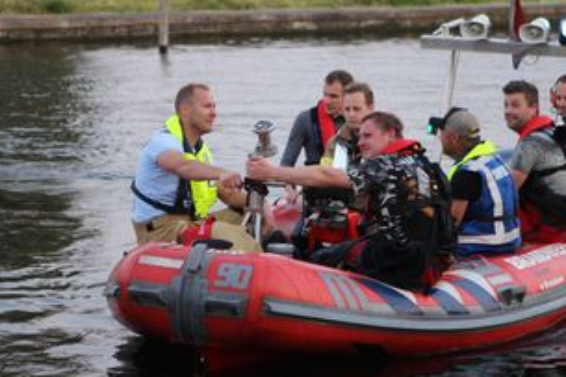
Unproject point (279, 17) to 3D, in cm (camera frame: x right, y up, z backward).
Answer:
(-9, 442, -4363)

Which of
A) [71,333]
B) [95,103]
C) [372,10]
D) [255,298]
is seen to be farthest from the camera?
[372,10]

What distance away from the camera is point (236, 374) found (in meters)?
11.2

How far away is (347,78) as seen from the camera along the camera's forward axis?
516 inches

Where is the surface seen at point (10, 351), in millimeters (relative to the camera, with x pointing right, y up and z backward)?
(-1900, -1138, -11786)

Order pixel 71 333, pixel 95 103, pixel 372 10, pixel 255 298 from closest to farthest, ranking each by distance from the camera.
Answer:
1. pixel 255 298
2. pixel 71 333
3. pixel 95 103
4. pixel 372 10

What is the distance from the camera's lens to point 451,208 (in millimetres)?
11478

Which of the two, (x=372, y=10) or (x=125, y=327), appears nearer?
(x=125, y=327)

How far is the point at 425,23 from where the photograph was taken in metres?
45.5

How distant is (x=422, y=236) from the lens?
10.9m

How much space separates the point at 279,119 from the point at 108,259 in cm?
1027

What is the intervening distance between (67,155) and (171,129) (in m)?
10.7

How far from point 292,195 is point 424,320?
6.25 feet

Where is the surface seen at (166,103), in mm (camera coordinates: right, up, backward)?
(-1924, 1406, -27795)

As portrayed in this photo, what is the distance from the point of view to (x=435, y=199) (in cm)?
1074

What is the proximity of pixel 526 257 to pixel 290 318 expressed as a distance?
250 centimetres

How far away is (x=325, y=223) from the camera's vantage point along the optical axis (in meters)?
11.8

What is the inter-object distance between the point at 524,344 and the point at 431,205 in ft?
6.35

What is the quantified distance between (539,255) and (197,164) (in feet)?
9.06

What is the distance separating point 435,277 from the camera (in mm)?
11308

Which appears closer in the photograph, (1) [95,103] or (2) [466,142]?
(2) [466,142]

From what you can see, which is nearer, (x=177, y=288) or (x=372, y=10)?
(x=177, y=288)

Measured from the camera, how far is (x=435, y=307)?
11.2 meters
